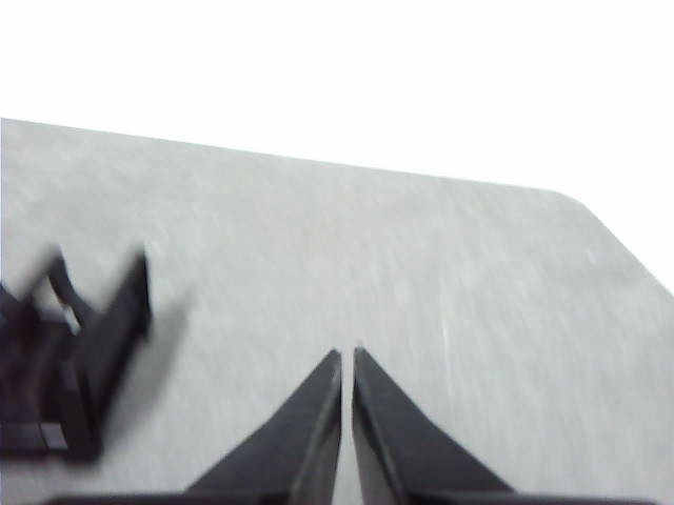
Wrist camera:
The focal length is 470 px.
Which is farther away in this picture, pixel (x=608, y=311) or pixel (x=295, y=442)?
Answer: pixel (x=608, y=311)
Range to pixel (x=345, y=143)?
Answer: ~69 cm
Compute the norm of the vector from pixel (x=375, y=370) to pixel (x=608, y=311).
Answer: ~45 cm
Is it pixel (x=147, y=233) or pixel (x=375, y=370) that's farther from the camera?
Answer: pixel (x=147, y=233)
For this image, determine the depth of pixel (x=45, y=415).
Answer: ~26 cm
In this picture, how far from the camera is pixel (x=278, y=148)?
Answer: ~69 cm
